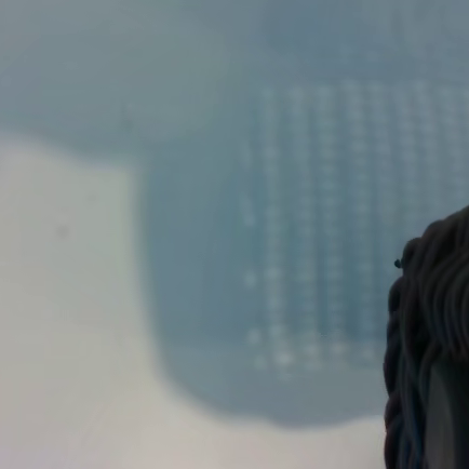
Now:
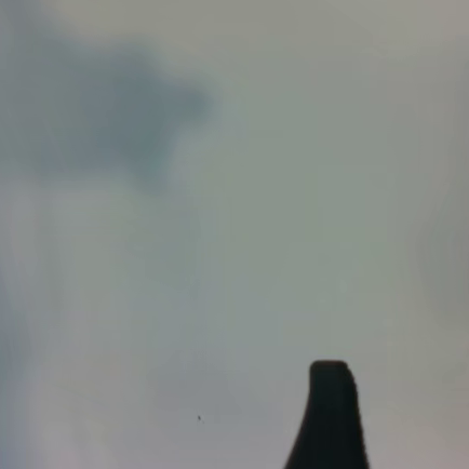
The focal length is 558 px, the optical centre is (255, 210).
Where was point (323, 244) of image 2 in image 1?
[147, 75]
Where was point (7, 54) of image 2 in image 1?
out of view
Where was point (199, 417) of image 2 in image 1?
out of view
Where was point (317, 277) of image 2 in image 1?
[122, 131]
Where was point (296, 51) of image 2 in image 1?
out of view
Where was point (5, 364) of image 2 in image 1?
out of view
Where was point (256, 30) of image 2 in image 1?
out of view
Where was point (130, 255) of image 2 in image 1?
out of view
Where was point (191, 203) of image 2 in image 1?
out of view
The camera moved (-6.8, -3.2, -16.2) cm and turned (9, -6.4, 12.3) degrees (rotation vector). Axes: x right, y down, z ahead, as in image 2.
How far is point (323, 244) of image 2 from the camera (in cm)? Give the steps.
In image 1: (147, 75)
Lens distortion: small
With the camera's turn undone = (147, 75) rotated by (-9, 6.4, -12.3) degrees = (196, 184)
Disparity in x = 196 − 323 = -127 px
Pixels from centre = 196 − 255 = -59 px
Depth = (focal length × move right − pixels from centre × move ahead) ÷ disparity = (558 × (-6.8) − (-59) × (-16.2)) ÷ (-127) = (-3794.4 − 955.8) ÷ (-127) = -4750.2 ÷ (-127) = 37.4 cm
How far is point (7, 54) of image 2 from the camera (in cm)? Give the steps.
In image 1: out of view, so can't triangulate
Depth by eye ≈ 35.7 cm
